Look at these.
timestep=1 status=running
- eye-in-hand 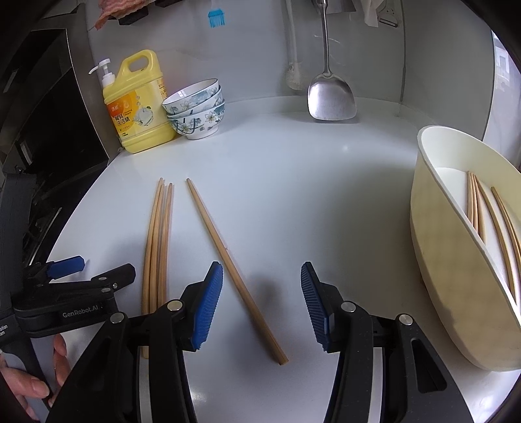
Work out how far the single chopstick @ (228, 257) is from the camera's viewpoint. 0.165 m.
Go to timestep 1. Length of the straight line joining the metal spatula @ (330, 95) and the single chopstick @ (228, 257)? 0.334 m.
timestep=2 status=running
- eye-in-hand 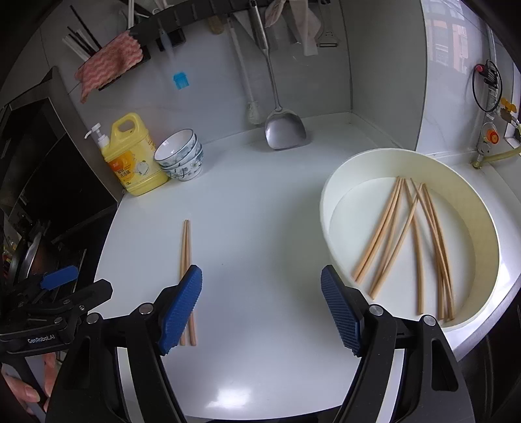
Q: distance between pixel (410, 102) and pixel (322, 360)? 0.452 m.
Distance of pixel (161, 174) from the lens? 0.477 m.
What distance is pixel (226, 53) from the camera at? 0.338 m.
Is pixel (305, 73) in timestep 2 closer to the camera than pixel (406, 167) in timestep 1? No.
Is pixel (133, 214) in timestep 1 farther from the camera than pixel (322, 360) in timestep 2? Yes.
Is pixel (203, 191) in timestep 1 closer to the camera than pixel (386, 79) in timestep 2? Yes.
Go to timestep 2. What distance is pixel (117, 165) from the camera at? 0.405 m.
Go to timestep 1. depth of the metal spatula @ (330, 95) 0.299 m.
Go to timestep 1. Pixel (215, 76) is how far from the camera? 0.339 m.
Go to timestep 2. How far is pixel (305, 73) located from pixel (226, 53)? 0.200 m.
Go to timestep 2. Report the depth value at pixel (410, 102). 0.250 m.
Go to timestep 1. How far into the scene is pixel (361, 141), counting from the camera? 0.283 m.
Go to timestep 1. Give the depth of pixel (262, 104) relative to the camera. 0.388 m.
